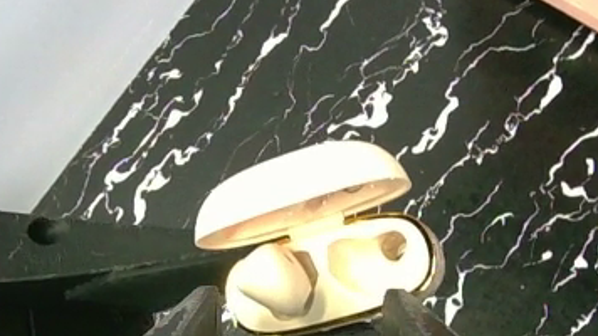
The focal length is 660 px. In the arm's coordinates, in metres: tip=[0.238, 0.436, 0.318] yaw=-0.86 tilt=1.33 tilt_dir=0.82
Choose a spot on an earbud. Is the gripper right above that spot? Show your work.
Earbud: pixel (272, 274)
Spot straight below the gripper: (308, 312)
Offset right in the picture ≈ -0.006 m
Offset up in the picture ≈ 0.008 m
Picture right, in the arm's axes = (cos(yaw), sin(yaw)) = (cos(-0.86), sin(-0.86)) = (0.652, -0.758)
Picture up, in the arm's axes = (-sin(yaw), cos(yaw)) = (0.758, 0.652)
Move = offset right × picture right + offset up × picture up = -0.006 × (0.652, -0.758) + 0.008 × (0.758, 0.652) = (0.002, 0.010) m
New position = tip + move = (0.238, 0.436) + (0.002, 0.010) = (0.240, 0.446) m
Length of the move = √(0.002² + 0.010²) = 0.010 m
Lined up (within 0.02 m)? 0.010 < 0.02, so yes
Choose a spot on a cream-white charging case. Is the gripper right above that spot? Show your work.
Cream-white charging case: pixel (294, 204)
Spot straight below the gripper: (308, 312)
Offset right in the picture ≈ 0.003 m
Offset up in the picture ≈ 0.021 m
Picture right, in the arm's axes = (cos(yaw), sin(yaw)) = (cos(-0.86), sin(-0.86)) = (0.652, -0.758)
Picture up, in the arm's axes = (-sin(yaw), cos(yaw)) = (0.758, 0.652)
Move = offset right × picture right + offset up × picture up = 0.003 × (0.652, -0.758) + 0.021 × (0.758, 0.652) = (0.018, 0.011) m
New position = tip + move = (0.238, 0.436) + (0.018, 0.011) = (0.256, 0.447) m
Length of the move = √(0.018² + 0.011²) = 0.021 m
Lined up (within 0.02 m)? 0.021 ≥ 0.02, so no
